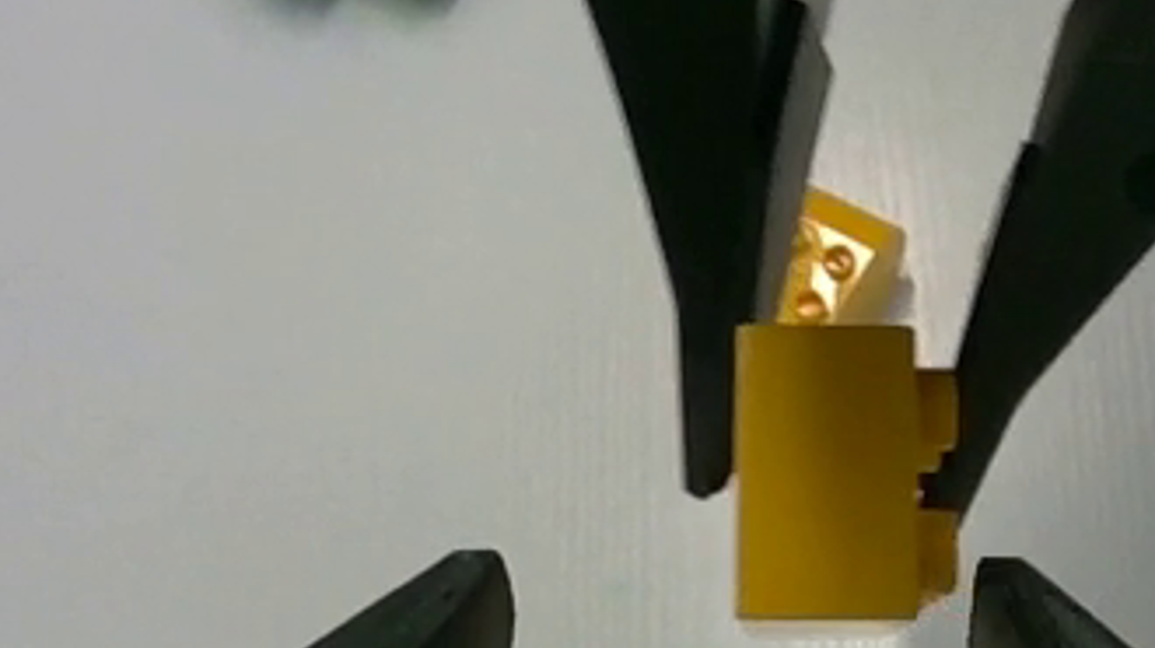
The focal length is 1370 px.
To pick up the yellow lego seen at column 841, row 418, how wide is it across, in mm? 20 mm
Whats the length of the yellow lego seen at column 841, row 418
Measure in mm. 30 mm
